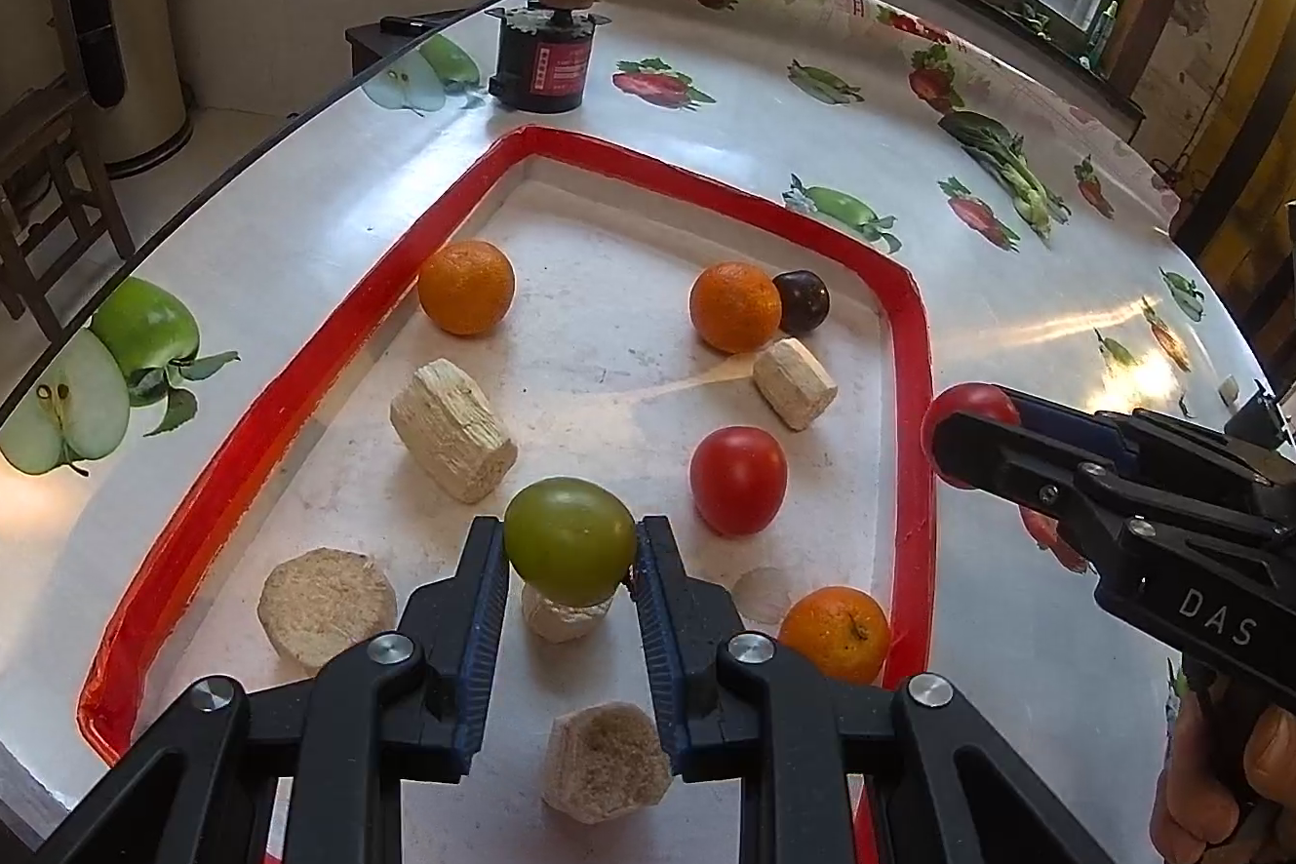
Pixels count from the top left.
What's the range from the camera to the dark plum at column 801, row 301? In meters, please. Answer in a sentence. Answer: The dark plum at column 801, row 301 appears at a camera distance of 0.237 meters.
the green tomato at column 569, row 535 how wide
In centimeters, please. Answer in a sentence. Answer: To fit around the green tomato at column 569, row 535, the fingers should spread 2.7 centimeters.
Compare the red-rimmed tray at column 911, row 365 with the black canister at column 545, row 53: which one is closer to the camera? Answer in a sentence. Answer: The nearer to the camera, of the red-rimmed tray at column 911, row 365 and the black canister at column 545, row 53, is the red-rimmed tray.
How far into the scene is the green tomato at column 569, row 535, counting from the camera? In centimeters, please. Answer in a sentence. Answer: The depth of the green tomato at column 569, row 535 is 11.2 centimeters.
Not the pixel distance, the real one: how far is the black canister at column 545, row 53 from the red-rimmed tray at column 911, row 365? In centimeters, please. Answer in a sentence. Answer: Measured point to point, the black canister at column 545, row 53 and the red-rimmed tray at column 911, row 365 are 26.0 centimeters apart.
